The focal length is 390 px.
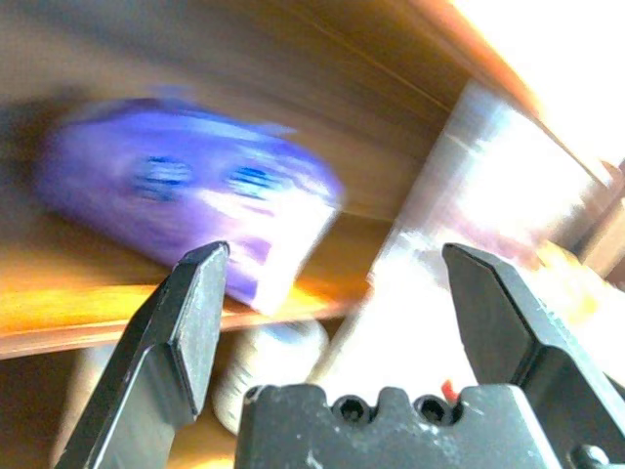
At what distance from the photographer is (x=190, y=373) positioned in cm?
7.4

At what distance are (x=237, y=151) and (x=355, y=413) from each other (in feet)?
0.486

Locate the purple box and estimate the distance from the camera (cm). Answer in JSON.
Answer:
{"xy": [187, 195], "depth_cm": 17.9}

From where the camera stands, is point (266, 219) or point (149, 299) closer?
point (149, 299)

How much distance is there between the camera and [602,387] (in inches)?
2.45

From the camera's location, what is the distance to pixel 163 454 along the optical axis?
7.2 centimetres

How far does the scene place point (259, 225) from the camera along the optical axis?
18.4 cm

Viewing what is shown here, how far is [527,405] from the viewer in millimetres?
60

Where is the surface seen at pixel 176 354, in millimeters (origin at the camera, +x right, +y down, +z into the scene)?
(-25, 22, 69)

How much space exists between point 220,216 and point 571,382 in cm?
15.0

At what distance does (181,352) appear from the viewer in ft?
0.228

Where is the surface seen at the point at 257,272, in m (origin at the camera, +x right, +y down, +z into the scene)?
(-0.027, 0.018, 0.188)

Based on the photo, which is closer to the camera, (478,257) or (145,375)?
(145,375)

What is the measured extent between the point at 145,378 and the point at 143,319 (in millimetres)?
13

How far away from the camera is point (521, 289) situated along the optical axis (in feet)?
0.270

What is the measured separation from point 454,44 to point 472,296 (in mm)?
108

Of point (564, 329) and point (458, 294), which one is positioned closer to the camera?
point (564, 329)

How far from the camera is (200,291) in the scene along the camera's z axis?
0.084 meters
